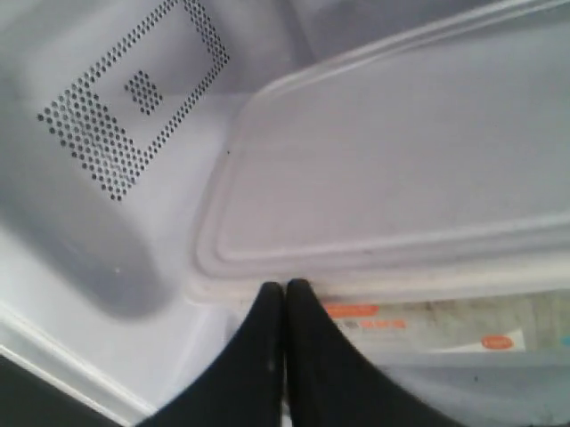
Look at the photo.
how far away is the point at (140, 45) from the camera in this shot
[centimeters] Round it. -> 25 centimeters
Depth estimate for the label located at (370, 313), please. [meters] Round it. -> 0.13 meters
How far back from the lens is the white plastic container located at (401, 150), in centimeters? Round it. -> 15 centimeters
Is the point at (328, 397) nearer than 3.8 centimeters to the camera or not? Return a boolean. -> False
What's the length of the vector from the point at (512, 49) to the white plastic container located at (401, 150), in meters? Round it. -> 0.06 meters
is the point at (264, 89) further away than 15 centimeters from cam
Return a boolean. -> True
